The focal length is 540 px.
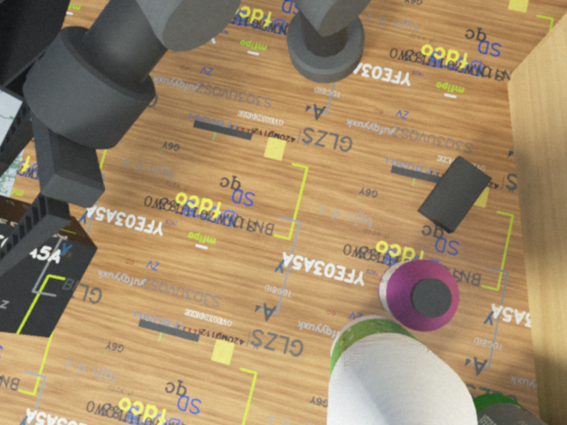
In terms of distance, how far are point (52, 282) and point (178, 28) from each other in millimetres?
255

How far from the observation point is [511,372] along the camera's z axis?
53.5cm

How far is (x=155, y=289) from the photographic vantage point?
1.896ft

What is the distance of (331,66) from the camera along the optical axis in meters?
0.549

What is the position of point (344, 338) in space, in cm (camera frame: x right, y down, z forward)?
(5.3, 10.9, 46.7)

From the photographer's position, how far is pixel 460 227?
554 mm

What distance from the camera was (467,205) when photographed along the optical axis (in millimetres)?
532

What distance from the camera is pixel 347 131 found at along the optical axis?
576 mm

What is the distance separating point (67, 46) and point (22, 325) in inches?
9.94

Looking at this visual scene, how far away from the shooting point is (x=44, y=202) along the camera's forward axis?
37.7 centimetres

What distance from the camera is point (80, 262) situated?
1.578ft

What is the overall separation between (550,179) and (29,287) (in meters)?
0.457

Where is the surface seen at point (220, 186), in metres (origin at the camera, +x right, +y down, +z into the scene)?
(-0.067, -0.028, 0.583)

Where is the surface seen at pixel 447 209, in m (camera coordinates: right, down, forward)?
(0.164, -0.003, 0.533)

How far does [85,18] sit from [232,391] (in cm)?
44.1

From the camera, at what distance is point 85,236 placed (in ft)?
1.624

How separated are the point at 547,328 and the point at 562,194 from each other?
0.133 meters
